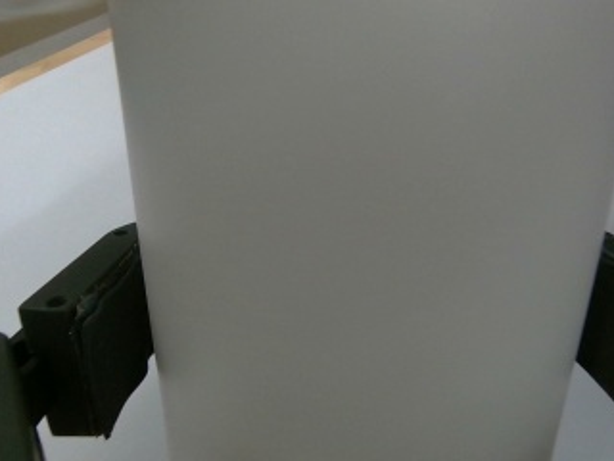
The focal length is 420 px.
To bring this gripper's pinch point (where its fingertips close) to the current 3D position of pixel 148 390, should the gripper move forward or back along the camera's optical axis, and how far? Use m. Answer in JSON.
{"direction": "forward", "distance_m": 0.043}

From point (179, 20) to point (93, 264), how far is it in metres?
0.048

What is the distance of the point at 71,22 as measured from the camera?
1.460 m

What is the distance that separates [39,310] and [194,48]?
0.046 metres

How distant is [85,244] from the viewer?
0.691 ft

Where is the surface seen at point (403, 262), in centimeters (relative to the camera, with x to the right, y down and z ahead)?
(1.3, 0.4, 5.7)

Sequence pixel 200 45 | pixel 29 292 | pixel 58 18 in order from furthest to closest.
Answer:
pixel 58 18, pixel 29 292, pixel 200 45

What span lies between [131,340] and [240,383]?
0.027 meters

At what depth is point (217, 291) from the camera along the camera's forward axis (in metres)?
0.061

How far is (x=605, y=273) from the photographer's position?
0.244 feet

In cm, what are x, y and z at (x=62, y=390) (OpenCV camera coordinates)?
(-4.1, 2.7, 6.9)

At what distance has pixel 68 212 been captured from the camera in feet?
0.752

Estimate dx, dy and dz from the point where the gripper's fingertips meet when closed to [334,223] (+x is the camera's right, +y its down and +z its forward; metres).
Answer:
(-0.006, -0.003, -0.056)

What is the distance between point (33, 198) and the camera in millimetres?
240

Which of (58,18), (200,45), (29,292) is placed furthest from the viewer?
(58,18)

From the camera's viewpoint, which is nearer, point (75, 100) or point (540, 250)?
point (540, 250)

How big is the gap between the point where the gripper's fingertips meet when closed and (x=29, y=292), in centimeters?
16.4

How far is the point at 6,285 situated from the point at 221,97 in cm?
20.1

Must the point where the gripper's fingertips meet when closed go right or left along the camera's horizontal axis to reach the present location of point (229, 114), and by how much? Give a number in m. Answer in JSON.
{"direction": "left", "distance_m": 0.020}

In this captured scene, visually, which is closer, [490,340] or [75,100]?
[490,340]

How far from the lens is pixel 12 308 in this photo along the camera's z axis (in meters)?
0.188

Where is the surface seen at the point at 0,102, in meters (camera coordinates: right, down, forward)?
(-0.243, -0.101, 0.328)

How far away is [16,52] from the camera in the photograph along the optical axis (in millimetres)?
1358

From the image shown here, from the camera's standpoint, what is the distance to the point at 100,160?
10.25 inches

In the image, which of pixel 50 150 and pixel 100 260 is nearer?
pixel 100 260

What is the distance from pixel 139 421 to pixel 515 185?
147mm

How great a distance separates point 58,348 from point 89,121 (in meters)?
0.272
